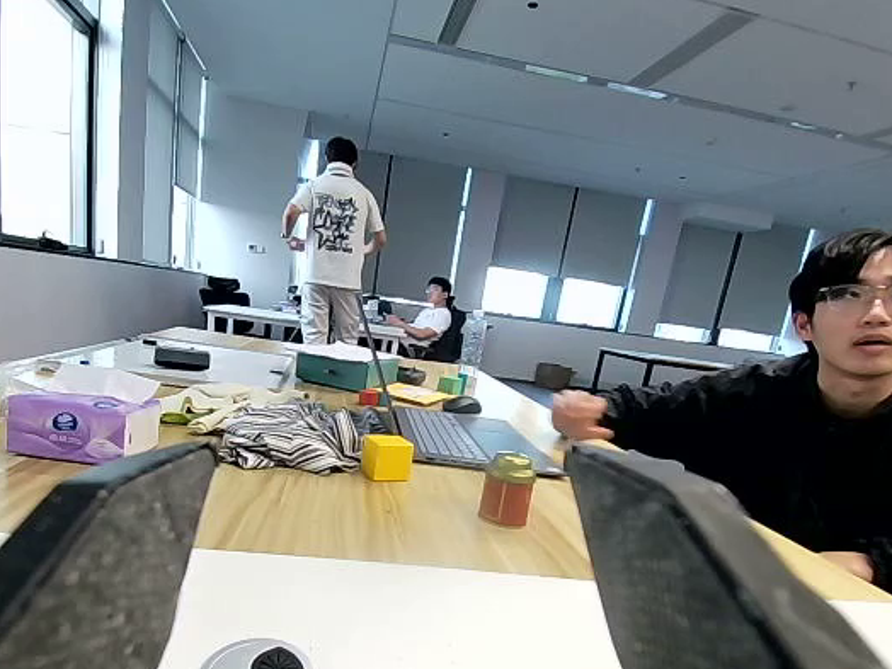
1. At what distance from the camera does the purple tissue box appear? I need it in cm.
52.7
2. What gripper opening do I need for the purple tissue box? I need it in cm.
6.9
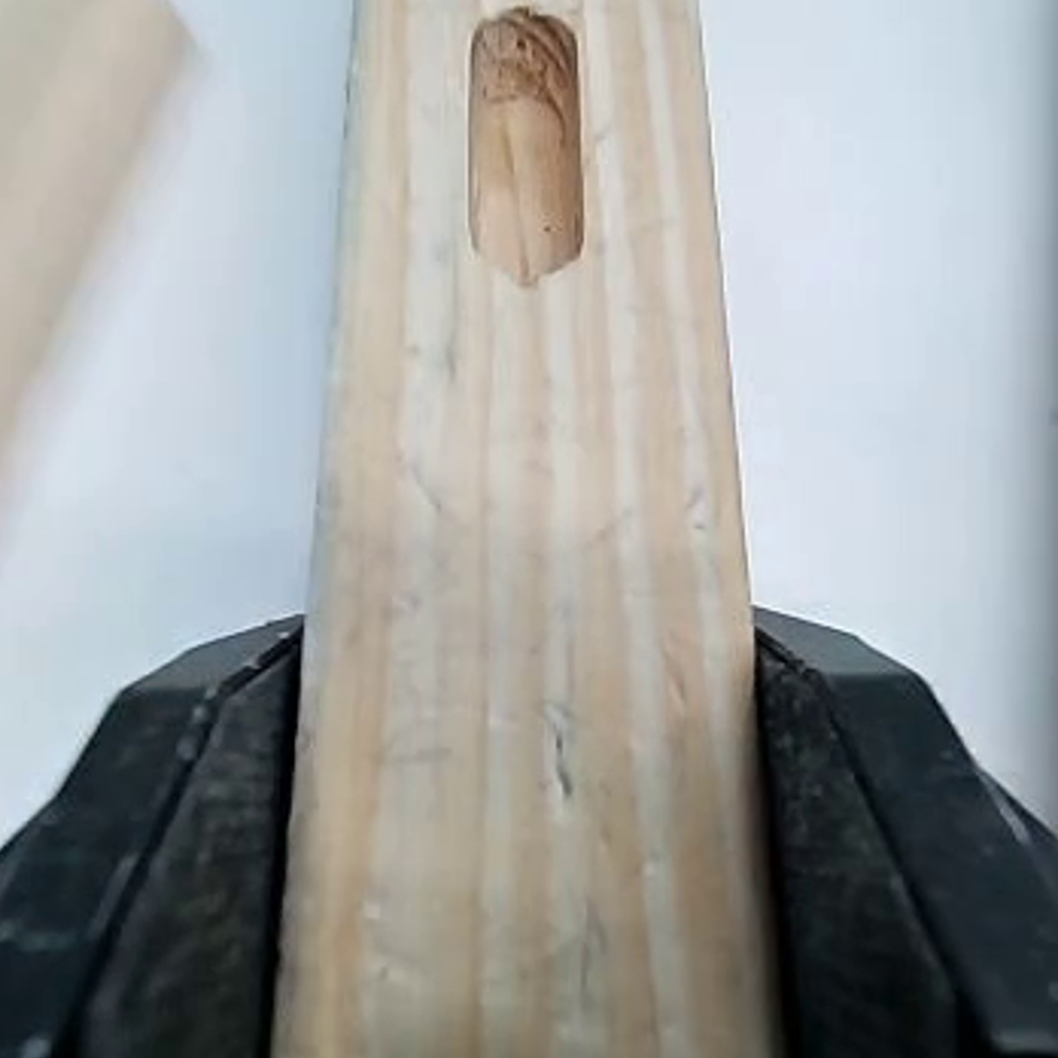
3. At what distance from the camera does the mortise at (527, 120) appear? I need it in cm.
10.6
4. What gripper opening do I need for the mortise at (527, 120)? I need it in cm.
1.2
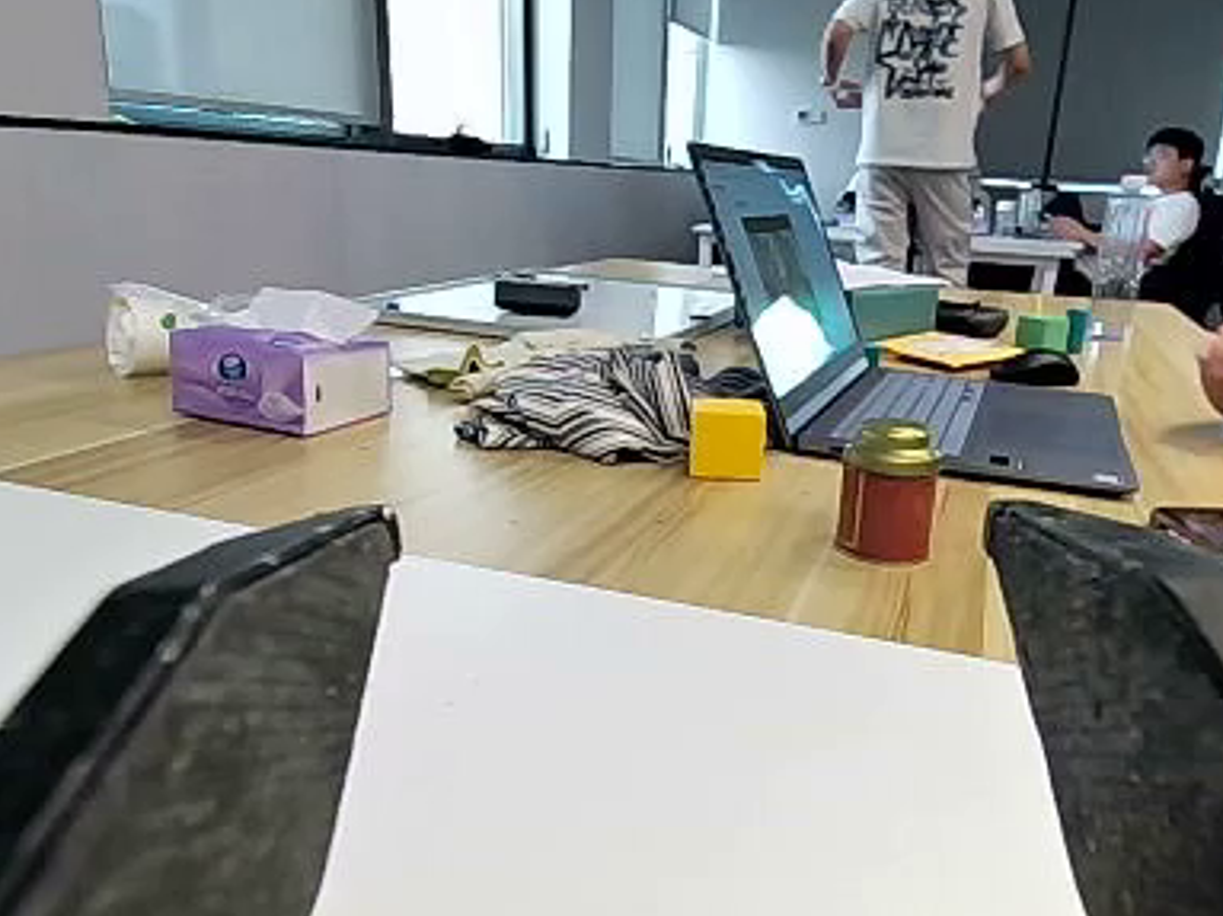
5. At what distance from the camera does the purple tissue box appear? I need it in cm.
67.6
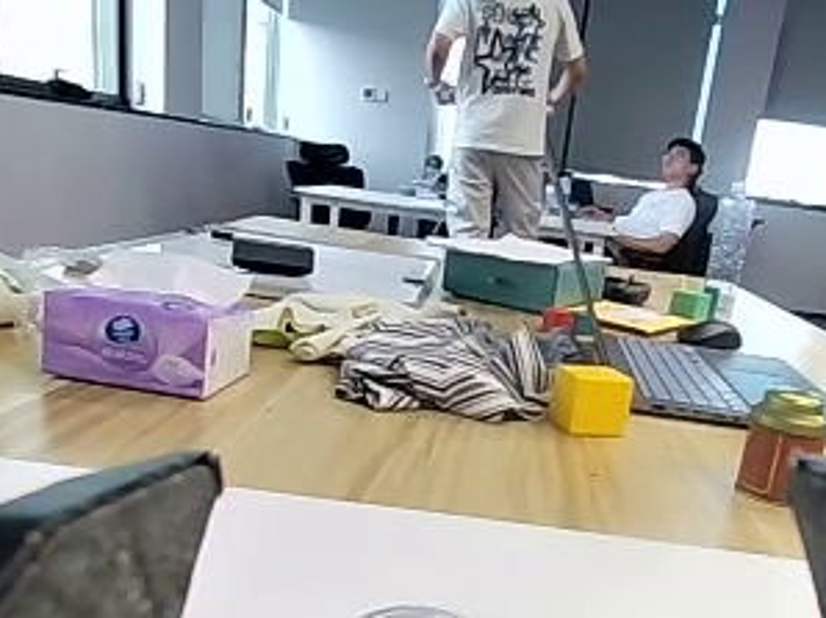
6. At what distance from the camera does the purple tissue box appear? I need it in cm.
55.8
